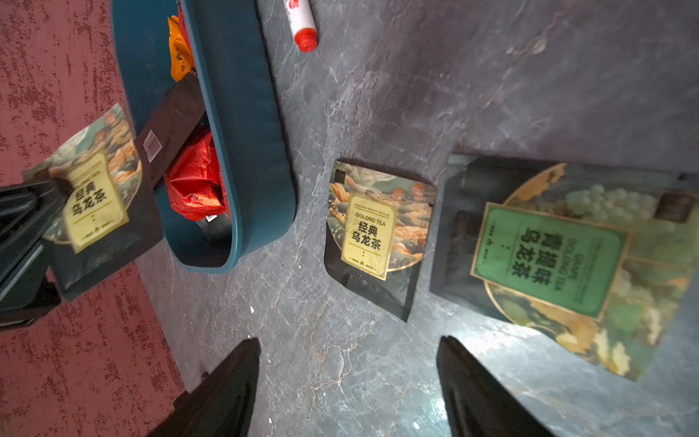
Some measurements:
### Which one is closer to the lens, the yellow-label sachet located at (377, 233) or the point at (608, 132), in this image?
point at (608, 132)

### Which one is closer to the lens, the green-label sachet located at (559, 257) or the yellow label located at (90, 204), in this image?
green-label sachet

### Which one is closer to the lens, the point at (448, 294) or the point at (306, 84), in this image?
point at (448, 294)

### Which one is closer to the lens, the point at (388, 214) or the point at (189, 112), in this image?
point at (388, 214)

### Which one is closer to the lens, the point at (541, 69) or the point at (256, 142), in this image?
point at (541, 69)

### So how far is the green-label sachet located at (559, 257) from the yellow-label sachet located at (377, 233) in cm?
9

